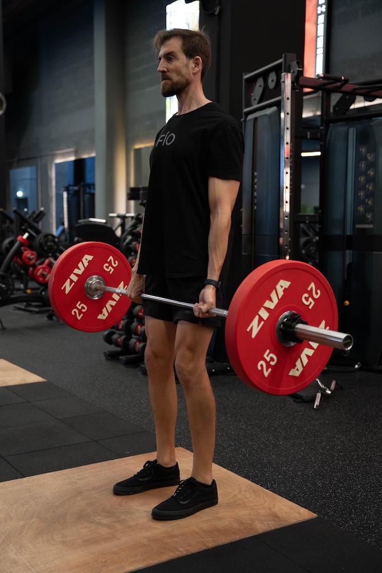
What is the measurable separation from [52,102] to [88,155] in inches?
76.2

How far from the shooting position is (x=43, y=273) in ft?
19.9

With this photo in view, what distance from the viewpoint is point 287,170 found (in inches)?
119

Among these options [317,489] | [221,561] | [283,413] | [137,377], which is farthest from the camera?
[137,377]

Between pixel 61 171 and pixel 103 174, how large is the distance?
8.52ft

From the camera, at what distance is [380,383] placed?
3.53 meters

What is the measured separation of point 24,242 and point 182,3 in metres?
2.96

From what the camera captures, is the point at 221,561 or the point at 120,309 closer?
the point at 221,561

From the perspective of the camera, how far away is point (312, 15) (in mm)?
6805

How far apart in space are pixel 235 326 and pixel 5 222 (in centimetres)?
842

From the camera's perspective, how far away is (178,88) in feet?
5.49

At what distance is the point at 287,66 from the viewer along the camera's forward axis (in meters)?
3.03

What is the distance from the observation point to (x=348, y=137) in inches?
147

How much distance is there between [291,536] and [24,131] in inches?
490

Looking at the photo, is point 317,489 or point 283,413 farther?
point 283,413

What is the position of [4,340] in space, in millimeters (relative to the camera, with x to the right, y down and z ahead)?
(-1575, 457, 4891)

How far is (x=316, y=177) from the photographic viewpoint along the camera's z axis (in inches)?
433

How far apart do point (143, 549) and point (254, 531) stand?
33cm

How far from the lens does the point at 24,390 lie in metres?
3.28

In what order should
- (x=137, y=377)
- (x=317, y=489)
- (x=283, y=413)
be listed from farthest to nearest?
(x=137, y=377) → (x=283, y=413) → (x=317, y=489)

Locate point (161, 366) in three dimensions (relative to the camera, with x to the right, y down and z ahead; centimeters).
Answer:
(-9, 25, 183)

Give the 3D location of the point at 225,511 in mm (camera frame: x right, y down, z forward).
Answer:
(105, 680, 1751)
